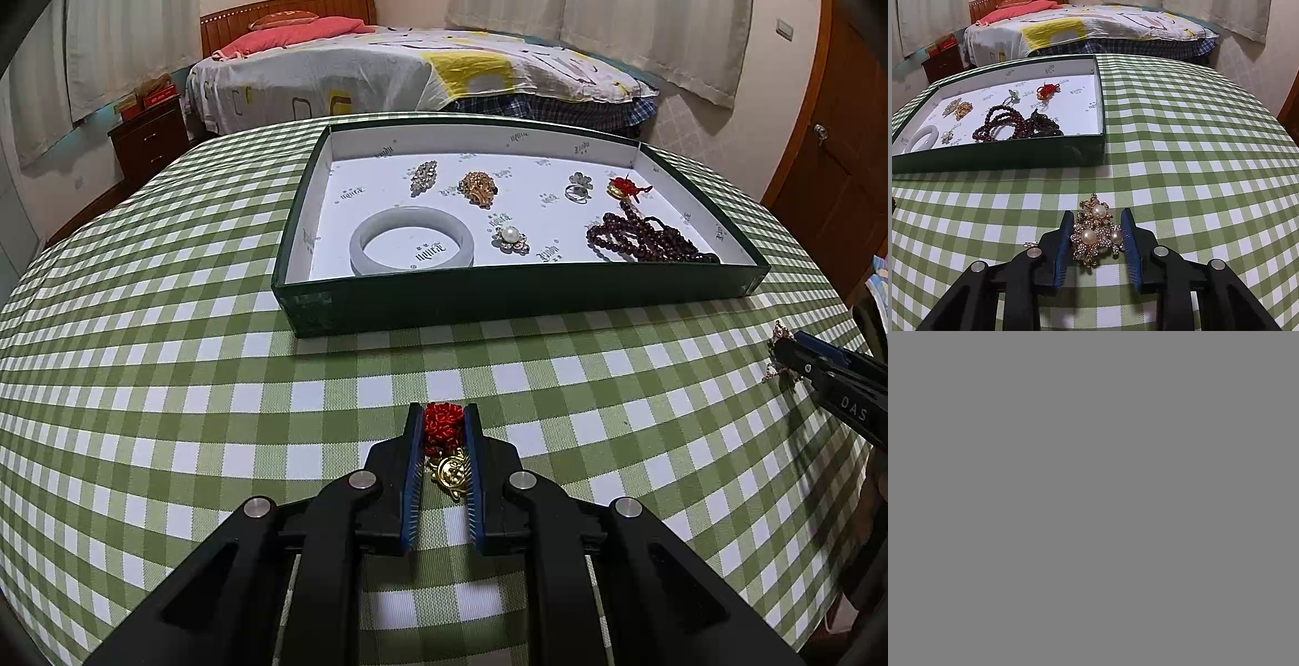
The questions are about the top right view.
Operator: Okay, how far behind point (1198, 213) does point (994, 166) sit?
Robot: 2.9 centimeters
Operator: Okay, how far behind the gold pearl brooch at (1097, 234) does the tray at (995, 156) sit?
Robot: 3.6 centimeters
Operator: I need to know which is nearer the camera, point (1133, 102) or point (1177, 198).
Robot: point (1177, 198)
